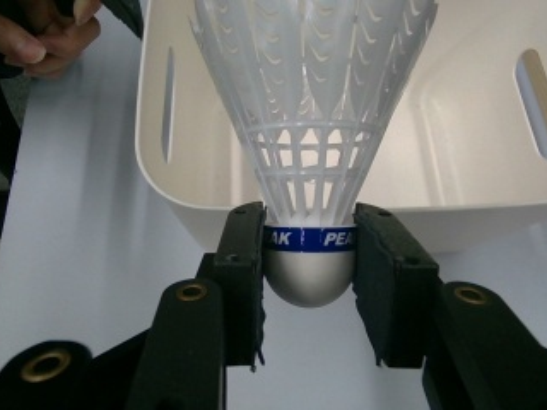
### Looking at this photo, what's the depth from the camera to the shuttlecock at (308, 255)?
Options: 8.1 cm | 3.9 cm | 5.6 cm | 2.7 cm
8.1 cm

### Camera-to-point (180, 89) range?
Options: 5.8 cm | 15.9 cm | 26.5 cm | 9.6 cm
26.5 cm

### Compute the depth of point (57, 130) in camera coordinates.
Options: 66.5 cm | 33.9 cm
33.9 cm

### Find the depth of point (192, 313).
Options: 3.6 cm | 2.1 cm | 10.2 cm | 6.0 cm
6.0 cm

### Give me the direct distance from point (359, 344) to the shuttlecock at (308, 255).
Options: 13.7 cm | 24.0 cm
24.0 cm

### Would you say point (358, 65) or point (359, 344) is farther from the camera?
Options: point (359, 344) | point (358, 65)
point (359, 344)

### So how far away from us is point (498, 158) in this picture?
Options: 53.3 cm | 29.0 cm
29.0 cm

